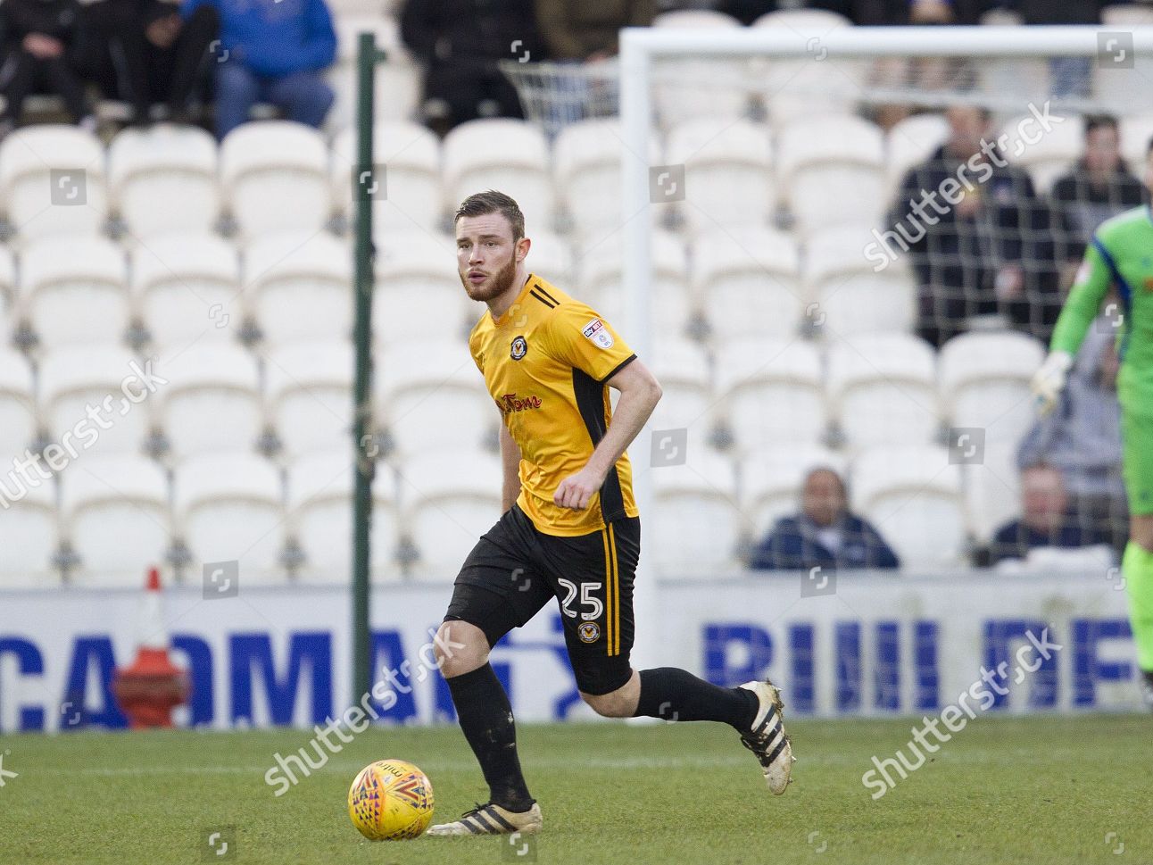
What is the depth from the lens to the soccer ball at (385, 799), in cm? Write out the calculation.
Edges: (347, 799), (434, 799)
Actual span across the view ≈ 22.7 cm
Span in pixels = 434 - 347 = 87 px
Focal length ≈ 3660 px
Distance from the camera = focal length × actual span / span in pixels = 3660 × 22.7 / 87 = 955.0 cm
